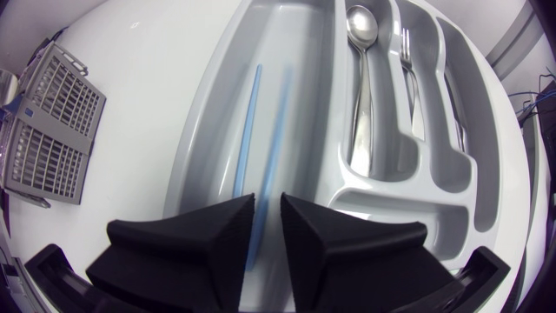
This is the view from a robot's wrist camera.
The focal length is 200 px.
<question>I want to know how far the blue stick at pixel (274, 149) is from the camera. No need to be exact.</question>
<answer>The blue stick at pixel (274, 149) sits about 152 mm away.</answer>
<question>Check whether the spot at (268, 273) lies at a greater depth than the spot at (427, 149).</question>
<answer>yes</answer>
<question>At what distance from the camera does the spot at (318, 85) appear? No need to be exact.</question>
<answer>Around 167 mm.</answer>
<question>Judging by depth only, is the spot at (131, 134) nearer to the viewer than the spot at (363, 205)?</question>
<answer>no</answer>
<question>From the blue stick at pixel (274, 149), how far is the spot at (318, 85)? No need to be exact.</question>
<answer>The distance is about 70 mm.</answer>
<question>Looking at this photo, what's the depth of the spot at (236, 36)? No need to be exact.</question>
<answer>It's roughly 134 mm from the lens.</answer>
